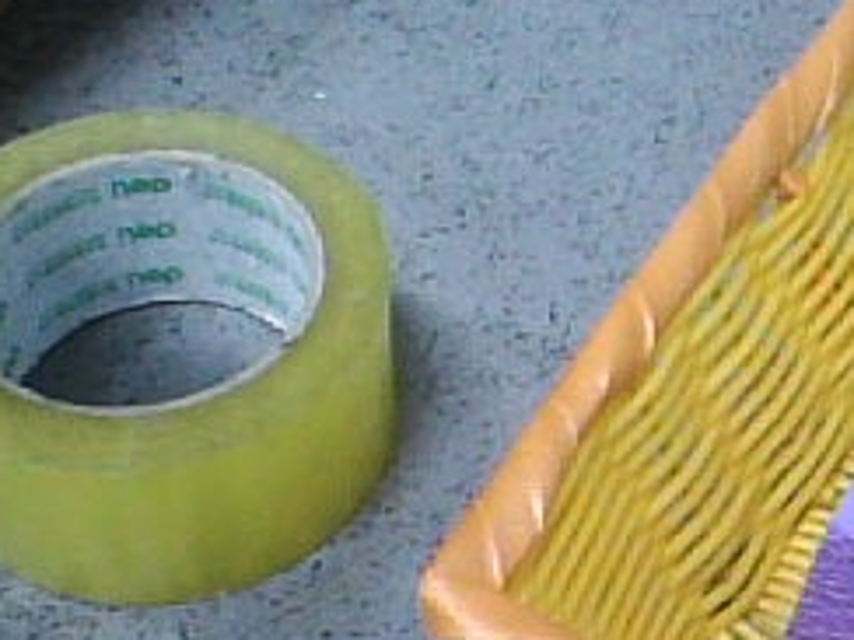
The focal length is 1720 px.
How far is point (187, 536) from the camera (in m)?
0.363
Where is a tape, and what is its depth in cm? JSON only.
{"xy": [180, 498], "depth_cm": 35.2}
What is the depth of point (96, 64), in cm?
50.0
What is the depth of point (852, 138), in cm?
40.0
